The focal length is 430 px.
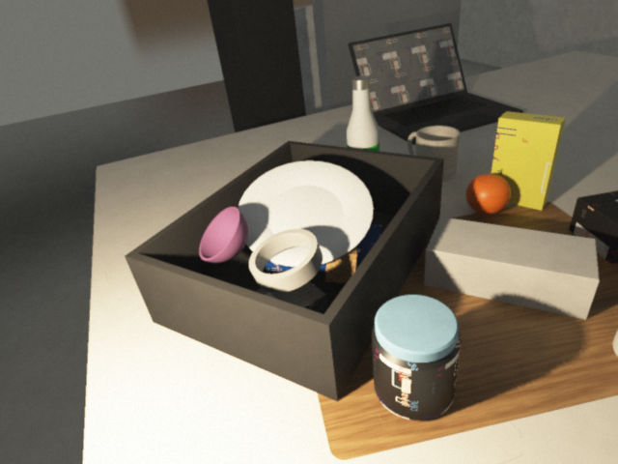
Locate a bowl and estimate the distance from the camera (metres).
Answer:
[222,236], 0.621 metres

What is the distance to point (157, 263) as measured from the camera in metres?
0.530

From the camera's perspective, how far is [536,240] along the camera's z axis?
1.886 feet

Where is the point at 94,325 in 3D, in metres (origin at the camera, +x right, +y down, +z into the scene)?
(-0.316, 0.137, 0.627)

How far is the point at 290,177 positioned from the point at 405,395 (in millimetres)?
378

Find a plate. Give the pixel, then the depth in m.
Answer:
(308, 207), 0.646 m

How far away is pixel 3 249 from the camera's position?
2.166 metres

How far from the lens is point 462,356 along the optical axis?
1.672ft

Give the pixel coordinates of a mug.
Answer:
[437,147]

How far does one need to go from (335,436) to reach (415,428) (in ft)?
0.273

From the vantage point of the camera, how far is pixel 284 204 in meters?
0.654

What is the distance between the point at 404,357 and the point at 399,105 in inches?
38.95

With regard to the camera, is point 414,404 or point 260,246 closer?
point 414,404

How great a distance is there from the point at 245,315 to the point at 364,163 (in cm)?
39.0

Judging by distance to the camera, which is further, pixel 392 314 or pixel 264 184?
pixel 264 184

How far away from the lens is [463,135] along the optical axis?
1060 millimetres

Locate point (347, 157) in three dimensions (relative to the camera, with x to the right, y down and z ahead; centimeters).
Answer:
(6.9, -13.5, 76.7)

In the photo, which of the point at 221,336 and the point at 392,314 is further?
the point at 221,336

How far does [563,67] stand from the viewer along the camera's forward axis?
1455 mm

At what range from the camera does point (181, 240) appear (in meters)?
0.618
